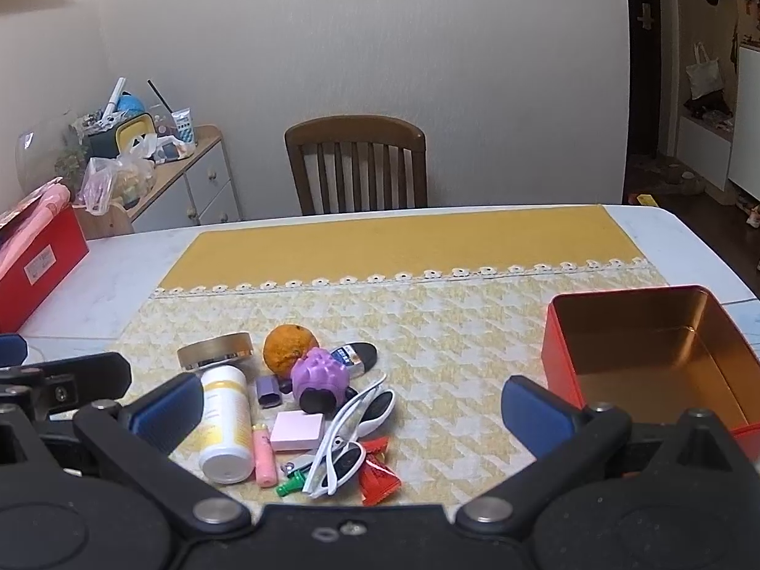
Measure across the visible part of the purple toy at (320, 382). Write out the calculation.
Physical size ≈ 5.1 cm
Edges: (298, 405), (339, 363)
Size in pixels = √((339 - 298)² + (405 - 363)²) = 59 px
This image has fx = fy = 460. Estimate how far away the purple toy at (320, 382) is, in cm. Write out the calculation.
Distance = focal length × physical size / size in pixels = 460 × 5.1 / 59 = 39.8 cm
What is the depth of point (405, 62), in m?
1.207
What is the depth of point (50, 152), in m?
0.894
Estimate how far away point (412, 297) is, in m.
0.530
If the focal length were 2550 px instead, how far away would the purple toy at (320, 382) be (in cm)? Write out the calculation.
Distance = focal length × physical size / size in pixels = 2550 × 5.1 / 59 = 220.4 cm
